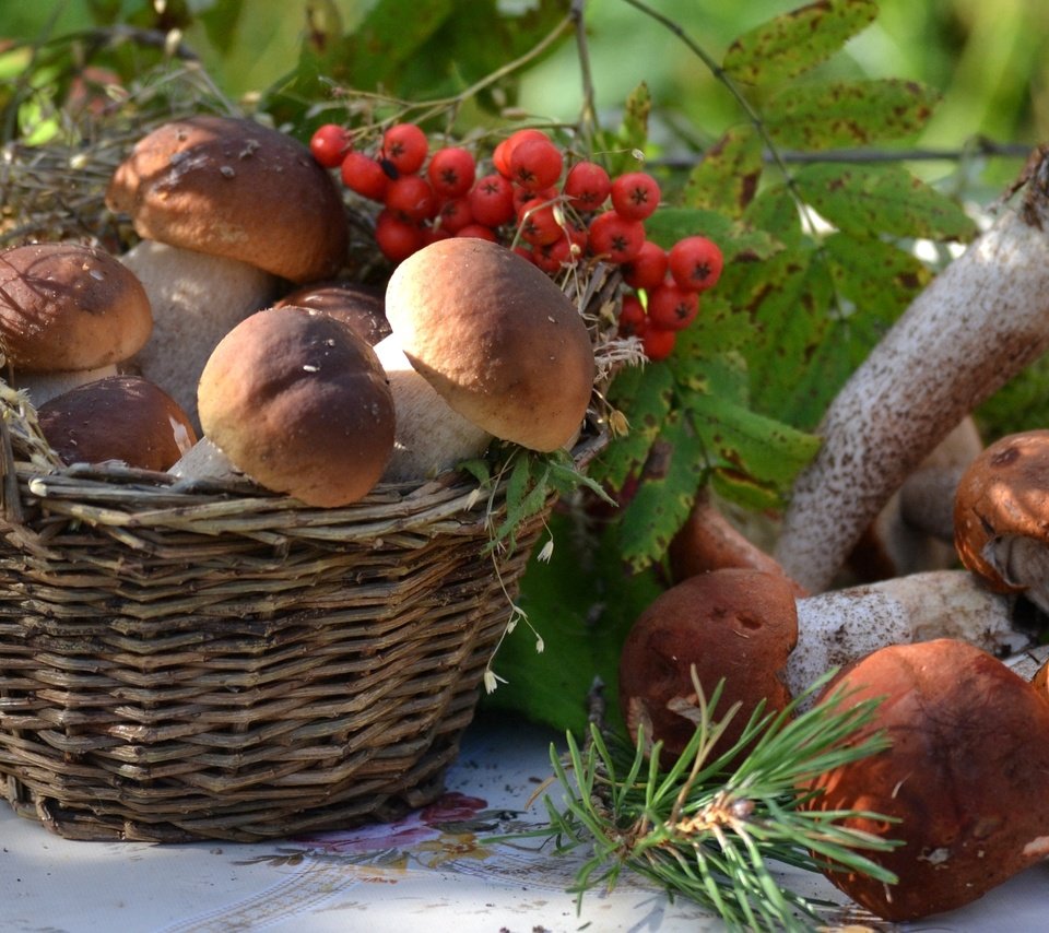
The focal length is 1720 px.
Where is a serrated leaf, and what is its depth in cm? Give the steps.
Pixel: (848, 114)
Endpoints: (765, 122), (938, 101)
Size in pixels = sqrt((938 - 765)^2 + (122 - 101)^2) = 174 px
Actual size ≈ 5.1 cm
Distance = focal length * actual size / size in pixels = 1720 * 5.1 / 174 = 50.4 cm
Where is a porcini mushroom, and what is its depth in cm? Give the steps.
Pixel: (220, 233)
Endpoints: (161, 384), (261, 126)
Size in pixels = sqrt((261 - 161)^2 + (384 - 126)^2) = 277 px
Actual size ≈ 6.9 cm
Distance = focal length * actual size / size in pixels = 1720 * 6.9 / 277 = 42.8 cm
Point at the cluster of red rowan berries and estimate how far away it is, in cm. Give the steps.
Pixel: (529, 214)
Endpoints: (313, 139), (716, 280)
Size in pixels = sqrt((716 - 313)^2 + (280 - 139)^2) = 427 px
Actual size ≈ 10.7 cm
Distance = focal length * actual size / size in pixels = 1720 * 10.7 / 427 = 43.1 cm
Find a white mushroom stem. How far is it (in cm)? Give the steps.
Pixel: (898, 621)
Endpoints: (798, 636), (1012, 601)
Size in pixels = sqrt((1012 - 798)^2 + (636 - 601)^2) = 217 px
Actual size ≈ 5.3 cm
Distance = focal length * actual size / size in pixels = 1720 * 5.3 / 217 = 42.0 cm
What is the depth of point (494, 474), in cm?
37.4
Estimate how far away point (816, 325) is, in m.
0.51
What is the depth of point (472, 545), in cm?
37.7
